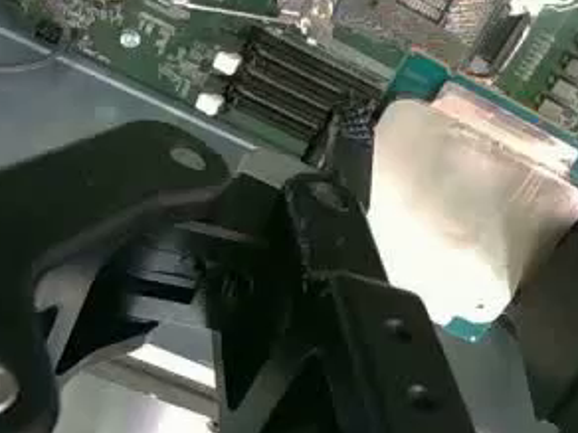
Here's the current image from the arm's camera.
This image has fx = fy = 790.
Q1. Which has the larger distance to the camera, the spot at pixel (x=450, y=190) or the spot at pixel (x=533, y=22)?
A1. spot at pixel (x=533, y=22)

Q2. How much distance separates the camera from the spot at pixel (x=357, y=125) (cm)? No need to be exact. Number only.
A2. 14

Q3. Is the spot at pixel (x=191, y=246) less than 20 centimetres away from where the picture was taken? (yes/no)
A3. yes

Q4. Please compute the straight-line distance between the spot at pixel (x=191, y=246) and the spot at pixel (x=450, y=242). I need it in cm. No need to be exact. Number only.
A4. 6

